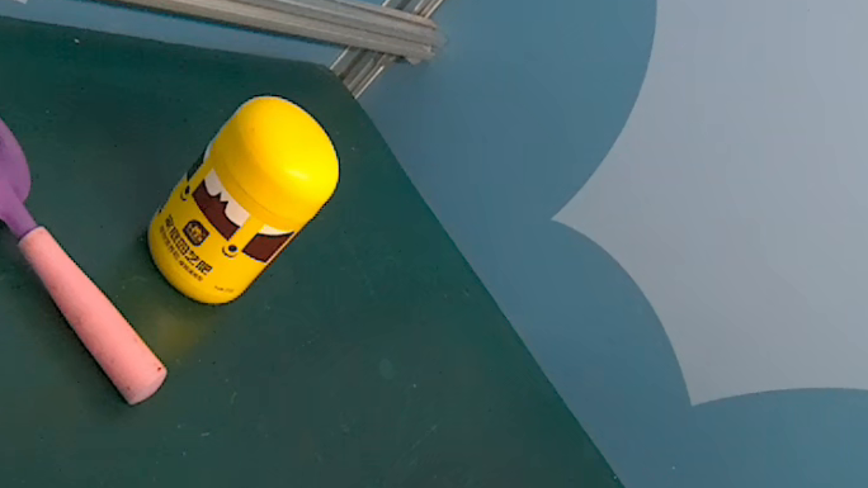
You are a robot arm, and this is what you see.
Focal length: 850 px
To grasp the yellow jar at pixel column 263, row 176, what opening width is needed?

2.5 inches

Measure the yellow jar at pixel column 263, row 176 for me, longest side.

4.8 inches

